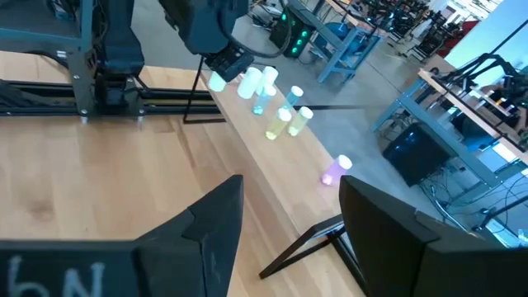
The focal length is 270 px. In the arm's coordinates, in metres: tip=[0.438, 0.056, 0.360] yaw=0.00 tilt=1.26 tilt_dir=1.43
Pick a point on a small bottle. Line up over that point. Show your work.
Small bottle: pixel (283, 118)
Where the gripper would land: below the picture
Error right in the picture ~ 0.098 m
Error up in the picture ~ 0.322 m
Picture right, in the arm's axes = (cos(yaw), sin(yaw)) = (cos(0.00), sin(0.00)) = (1.000, 0.000)
Picture up, in the arm's axes = (-sin(yaw), cos(yaw)) = (0.000, 1.000)
Move = error right * picture right + error up * picture up = 0.098 * (1.000, 0.000) + 0.322 * (0.000, 1.000) = (0.098, 0.322) m
Goal = tip + move = (0.438, 0.056) + (0.098, 0.322) = (0.536, 0.378) m
Distance to move = sqrt(0.098**2 + 0.322**2) = 0.337 m
Lined up already (within 0.02 m)? 0.337 >= 0.02, so no
